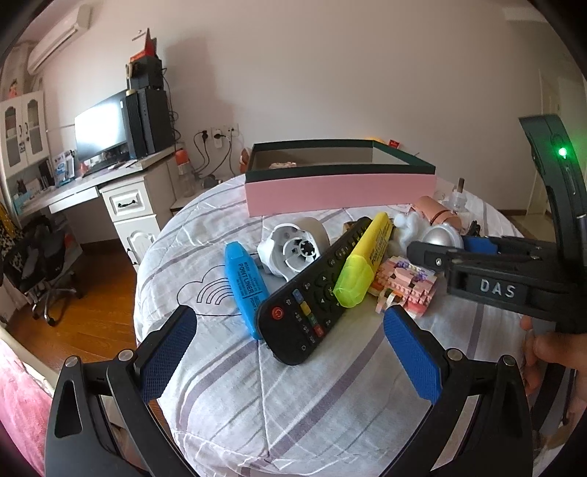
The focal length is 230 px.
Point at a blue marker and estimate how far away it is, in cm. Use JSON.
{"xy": [247, 285], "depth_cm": 16.3}
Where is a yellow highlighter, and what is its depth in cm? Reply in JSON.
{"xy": [359, 269], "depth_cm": 14.1}
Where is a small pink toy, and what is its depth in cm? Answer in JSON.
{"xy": [400, 282], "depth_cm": 14.2}
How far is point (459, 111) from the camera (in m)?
1.170
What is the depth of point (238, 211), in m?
0.297
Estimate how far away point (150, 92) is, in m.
0.816
